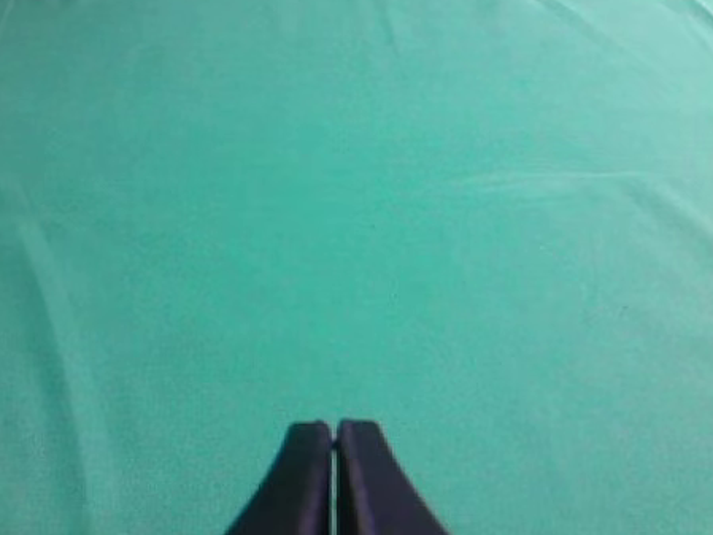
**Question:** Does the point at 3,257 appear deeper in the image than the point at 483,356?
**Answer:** Yep.

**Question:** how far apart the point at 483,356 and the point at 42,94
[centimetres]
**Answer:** About 31.9 centimeters, straight-line.

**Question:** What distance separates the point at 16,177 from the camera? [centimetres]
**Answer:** 40.5 centimeters, roughly.

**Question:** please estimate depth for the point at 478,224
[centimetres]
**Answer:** Approximately 37.2 centimeters.

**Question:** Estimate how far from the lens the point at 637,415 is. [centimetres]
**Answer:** Estimated at 28.9 centimeters.

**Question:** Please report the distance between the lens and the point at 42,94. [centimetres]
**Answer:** It's 46.8 centimeters away.

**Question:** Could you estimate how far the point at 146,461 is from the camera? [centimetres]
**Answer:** The depth is 27.7 centimeters.

